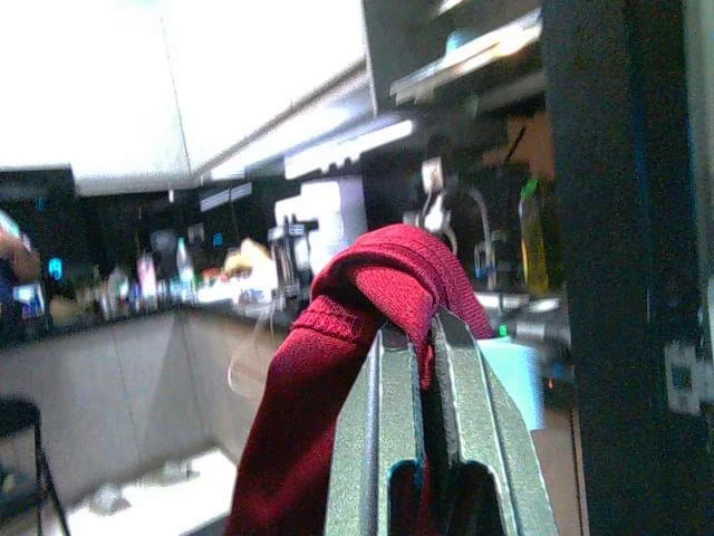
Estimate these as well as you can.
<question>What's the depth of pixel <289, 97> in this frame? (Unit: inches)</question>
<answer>It's roughly 48.2 in from the lens.</answer>
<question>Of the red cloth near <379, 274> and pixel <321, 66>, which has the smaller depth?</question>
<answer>It's the red cloth near <379, 274>.</answer>
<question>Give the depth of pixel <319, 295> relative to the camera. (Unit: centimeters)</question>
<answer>It's roughly 11.8 cm from the lens.</answer>
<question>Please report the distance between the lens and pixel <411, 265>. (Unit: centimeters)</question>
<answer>10.5 cm from the camera.</answer>
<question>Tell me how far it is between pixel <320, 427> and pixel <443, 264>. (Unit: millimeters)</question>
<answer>Looks like 50 mm.</answer>
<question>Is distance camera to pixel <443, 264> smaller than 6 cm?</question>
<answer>No</answer>
